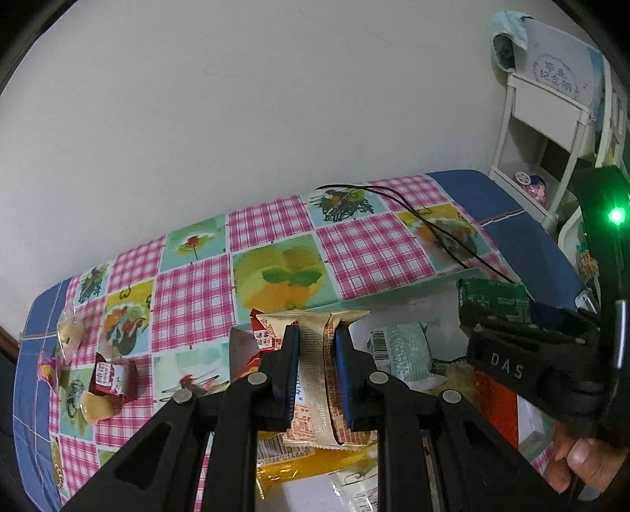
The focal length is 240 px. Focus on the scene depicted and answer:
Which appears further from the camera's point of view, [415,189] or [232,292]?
[415,189]

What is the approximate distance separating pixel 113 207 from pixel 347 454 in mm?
490

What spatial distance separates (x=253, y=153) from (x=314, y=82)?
0.151 metres

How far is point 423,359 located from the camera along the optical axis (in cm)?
17.9

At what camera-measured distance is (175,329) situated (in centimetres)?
25.7

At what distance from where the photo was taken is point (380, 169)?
0.416m

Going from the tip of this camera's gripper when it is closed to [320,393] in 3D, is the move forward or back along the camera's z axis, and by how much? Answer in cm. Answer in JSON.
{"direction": "back", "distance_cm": 1.8}

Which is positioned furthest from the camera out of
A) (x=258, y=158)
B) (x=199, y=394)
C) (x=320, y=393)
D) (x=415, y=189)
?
(x=415, y=189)

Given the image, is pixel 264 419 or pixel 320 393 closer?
pixel 264 419

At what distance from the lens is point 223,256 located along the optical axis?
0.322 m

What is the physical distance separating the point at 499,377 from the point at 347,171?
0.397 meters

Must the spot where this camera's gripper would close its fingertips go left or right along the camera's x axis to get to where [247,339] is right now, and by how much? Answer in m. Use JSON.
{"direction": "left", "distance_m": 0.065}

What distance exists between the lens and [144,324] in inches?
10.33

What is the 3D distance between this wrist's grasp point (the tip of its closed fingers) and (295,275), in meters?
0.163

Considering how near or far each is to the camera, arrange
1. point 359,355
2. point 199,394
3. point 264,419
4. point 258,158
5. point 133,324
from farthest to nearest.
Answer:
point 258,158, point 133,324, point 199,394, point 359,355, point 264,419

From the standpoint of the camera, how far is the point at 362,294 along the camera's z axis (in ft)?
0.883

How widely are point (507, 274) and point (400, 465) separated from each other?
0.340 meters

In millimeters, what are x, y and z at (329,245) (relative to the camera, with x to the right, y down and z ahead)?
(21, -33, 314)

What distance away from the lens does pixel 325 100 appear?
314 millimetres

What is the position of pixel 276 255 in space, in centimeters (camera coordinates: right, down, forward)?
(-4.8, -2.0, 31.2)

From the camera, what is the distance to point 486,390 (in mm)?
164

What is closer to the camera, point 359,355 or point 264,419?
point 264,419

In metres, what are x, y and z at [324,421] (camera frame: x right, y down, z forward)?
(0.006, 0.081, 0.112)

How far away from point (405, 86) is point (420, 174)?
0.595ft

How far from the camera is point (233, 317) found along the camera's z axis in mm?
262

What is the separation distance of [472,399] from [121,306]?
0.457 metres

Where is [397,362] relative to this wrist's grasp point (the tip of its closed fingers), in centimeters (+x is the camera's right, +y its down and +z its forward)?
(6.9, 4.1, 5.2)
